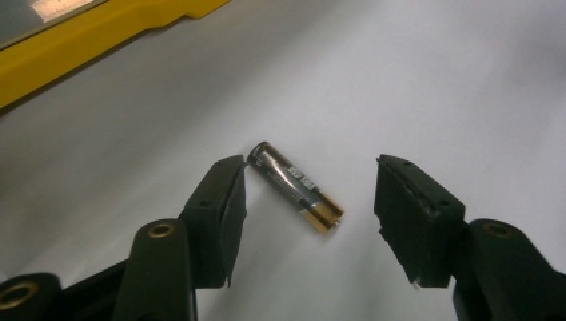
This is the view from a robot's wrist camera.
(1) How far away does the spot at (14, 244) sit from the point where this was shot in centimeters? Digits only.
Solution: 11.4
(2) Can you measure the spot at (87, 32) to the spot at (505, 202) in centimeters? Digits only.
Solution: 22.4
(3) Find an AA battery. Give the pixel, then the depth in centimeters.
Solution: (297, 186), 13.0 centimeters
